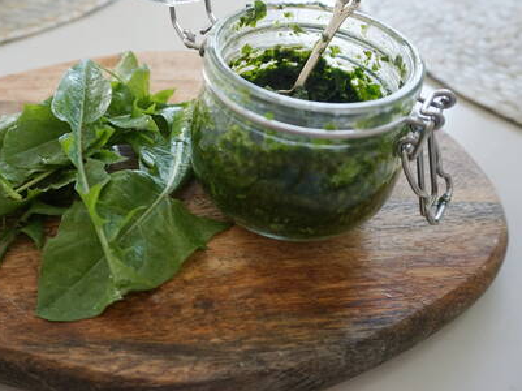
How far is the green pesto sauce at (289,162) from where the picture was taken (centimeters)? -> 39.2 centimetres.
How far is the pile of green leaves at (74,188) from where the picture was taken (centimeters)? -> 42.5 centimetres.
How far is the glass jar at (297,134) from where the picture was taken (centimeters)? -> 38.7 centimetres.
How far is the jar rim at (318,104) from where the picture was taken (centimeters)? -> 38.1 centimetres.
How far is the metal clamp at (435,162) from where the picture was taken (centimeters)? -> 42.3 centimetres.
How far is the spot at (315,173) from where the picture was taken (centimeters)? -> 39.2 centimetres.
Work out how far the spot at (362,74) is from the camera's viewpoint. Report lengths in centimeters. -> 44.8 centimetres.
